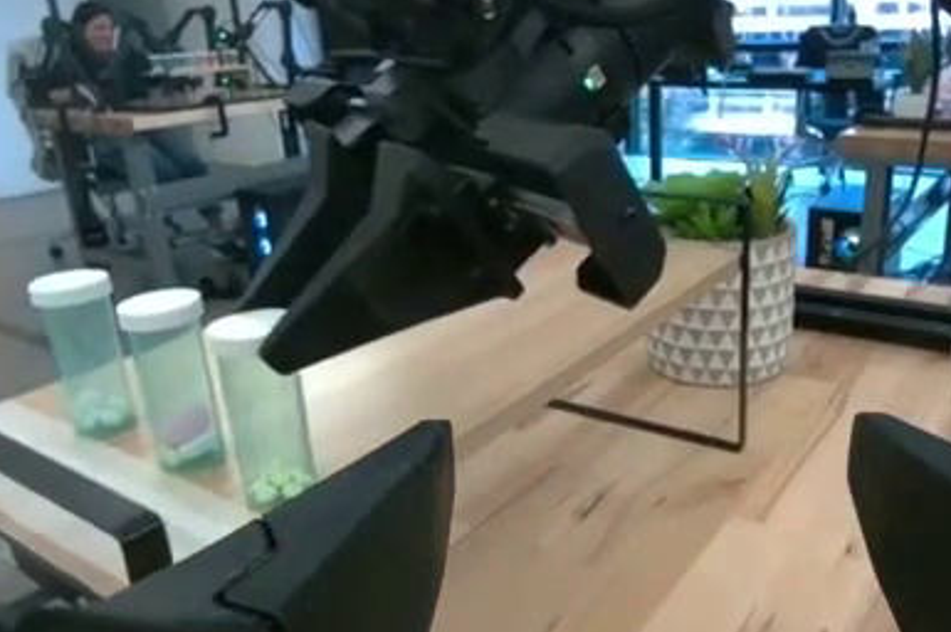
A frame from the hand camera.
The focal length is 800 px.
(1) To line up with the gripper, should the pale green medicine bottle located at (263, 396) travel right or left across the picture?
Solution: right
(2) What 3D move in camera directions (left/right, up/down, forward/back) takes the small bottle located at (159, 317) to the position of the pale green medicine bottle located at (263, 396)? [cm] Use signs: + is right and down and forward.
Solution: (+4.3, +2.5, -1.8)
